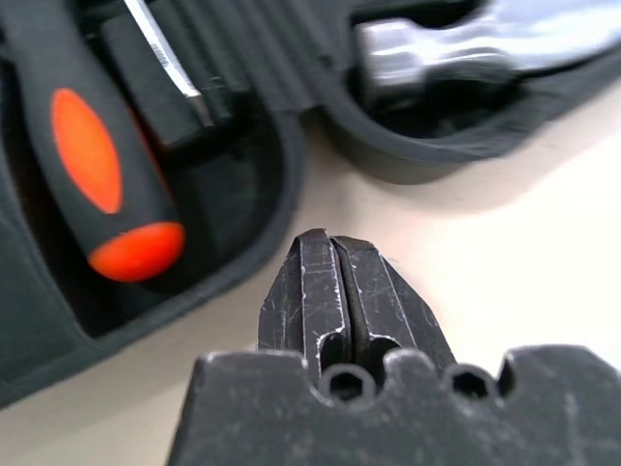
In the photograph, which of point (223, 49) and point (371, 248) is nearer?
point (371, 248)

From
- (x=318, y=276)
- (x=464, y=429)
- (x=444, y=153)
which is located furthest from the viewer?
(x=444, y=153)

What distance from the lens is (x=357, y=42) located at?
0.110 metres

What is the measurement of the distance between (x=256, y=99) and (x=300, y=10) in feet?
0.091

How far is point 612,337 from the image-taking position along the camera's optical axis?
0.371ft

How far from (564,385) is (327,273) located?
3.9 centimetres

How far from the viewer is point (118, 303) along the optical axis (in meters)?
0.109

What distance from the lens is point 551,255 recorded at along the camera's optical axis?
0.118 m

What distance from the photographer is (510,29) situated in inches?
4.24

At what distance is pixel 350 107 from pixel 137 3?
2.57 inches

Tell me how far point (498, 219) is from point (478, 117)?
29 mm

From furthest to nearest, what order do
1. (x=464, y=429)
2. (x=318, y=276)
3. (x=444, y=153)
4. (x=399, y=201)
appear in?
(x=399, y=201) → (x=444, y=153) → (x=318, y=276) → (x=464, y=429)

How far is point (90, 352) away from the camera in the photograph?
0.090m

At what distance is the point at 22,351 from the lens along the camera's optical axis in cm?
9.2

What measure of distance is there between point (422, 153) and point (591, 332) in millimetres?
69

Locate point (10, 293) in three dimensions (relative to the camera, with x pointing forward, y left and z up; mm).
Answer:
(93, 69, -14)

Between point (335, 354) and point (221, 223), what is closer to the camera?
point (335, 354)

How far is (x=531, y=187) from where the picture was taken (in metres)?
0.122

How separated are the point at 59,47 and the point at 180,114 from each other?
0.120 ft

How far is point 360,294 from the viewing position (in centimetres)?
7.1

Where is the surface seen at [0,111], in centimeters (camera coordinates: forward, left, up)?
(9.8, 7.4, 2.9)

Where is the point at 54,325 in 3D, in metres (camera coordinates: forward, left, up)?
(0.092, 0.057, -0.021)

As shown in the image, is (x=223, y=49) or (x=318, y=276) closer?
(x=318, y=276)
